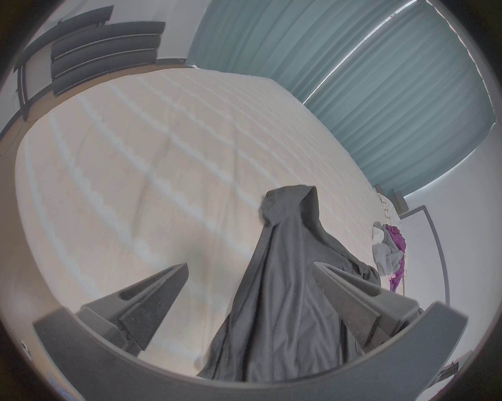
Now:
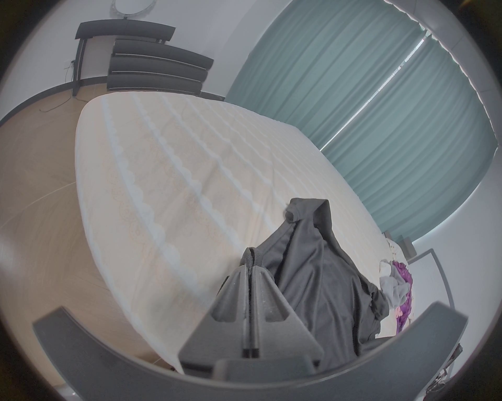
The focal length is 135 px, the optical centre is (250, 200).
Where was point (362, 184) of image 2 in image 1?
[351, 137]
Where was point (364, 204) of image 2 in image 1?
[353, 157]
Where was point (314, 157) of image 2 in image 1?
[295, 113]
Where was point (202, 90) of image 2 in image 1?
[158, 57]
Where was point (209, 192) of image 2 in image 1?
[142, 230]
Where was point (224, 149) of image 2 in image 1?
[160, 145]
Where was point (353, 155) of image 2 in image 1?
[339, 106]
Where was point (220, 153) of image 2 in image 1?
[153, 155]
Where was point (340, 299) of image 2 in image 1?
[326, 297]
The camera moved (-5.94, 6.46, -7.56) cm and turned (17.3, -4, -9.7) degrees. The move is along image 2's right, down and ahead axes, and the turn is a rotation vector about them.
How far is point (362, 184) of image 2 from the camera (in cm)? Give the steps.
Same point in image 1: (351, 137)
Lens distortion: too large to triangulate
Estimated depth ≈ 124.7 cm
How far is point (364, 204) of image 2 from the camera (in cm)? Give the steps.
Same point in image 1: (353, 157)
Lens distortion: too large to triangulate
Estimated depth ≈ 129.3 cm
